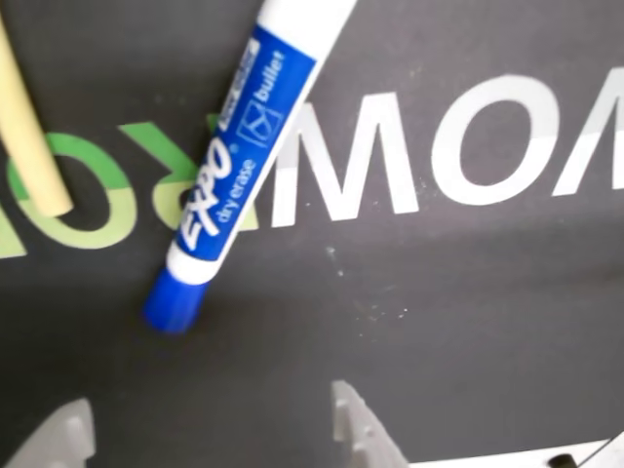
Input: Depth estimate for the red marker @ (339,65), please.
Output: Red marker not visible.
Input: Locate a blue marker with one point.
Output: (240,166)
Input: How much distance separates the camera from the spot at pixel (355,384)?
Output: 16.7 centimeters.
